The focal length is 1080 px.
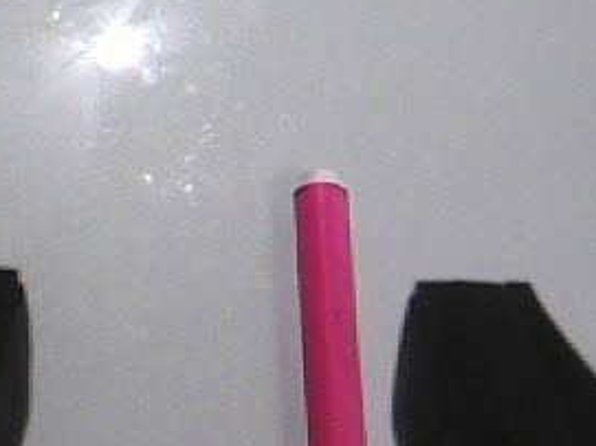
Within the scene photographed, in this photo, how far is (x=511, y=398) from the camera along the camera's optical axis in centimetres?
9.6

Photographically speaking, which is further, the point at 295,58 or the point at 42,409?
the point at 295,58

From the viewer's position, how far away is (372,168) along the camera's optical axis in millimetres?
326

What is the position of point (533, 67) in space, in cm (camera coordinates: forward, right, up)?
(33.8, 7.3, 4.9)

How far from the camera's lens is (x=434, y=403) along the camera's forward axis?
3.95 inches

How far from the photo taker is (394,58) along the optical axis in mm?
337

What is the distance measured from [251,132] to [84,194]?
0.05 m

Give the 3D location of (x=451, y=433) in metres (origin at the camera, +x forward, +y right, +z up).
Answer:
(0.093, 0.013, -0.017)

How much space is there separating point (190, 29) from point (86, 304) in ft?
0.30

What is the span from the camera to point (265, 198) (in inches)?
12.66

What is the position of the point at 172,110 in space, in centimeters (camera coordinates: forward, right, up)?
(32.9, -3.9, 3.4)

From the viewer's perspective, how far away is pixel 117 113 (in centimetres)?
32.8

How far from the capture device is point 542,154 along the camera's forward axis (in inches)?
12.97

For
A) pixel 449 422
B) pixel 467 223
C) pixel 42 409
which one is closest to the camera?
pixel 449 422

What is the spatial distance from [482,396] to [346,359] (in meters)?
0.20

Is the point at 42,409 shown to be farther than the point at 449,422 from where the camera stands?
Yes

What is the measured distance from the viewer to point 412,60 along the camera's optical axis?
0.34m

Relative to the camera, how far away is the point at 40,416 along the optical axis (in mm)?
299

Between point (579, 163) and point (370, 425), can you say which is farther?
point (579, 163)

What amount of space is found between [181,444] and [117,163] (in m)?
0.08

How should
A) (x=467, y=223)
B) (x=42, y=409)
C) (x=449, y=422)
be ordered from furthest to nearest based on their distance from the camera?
(x=467, y=223), (x=42, y=409), (x=449, y=422)

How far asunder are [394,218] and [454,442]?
0.23 m
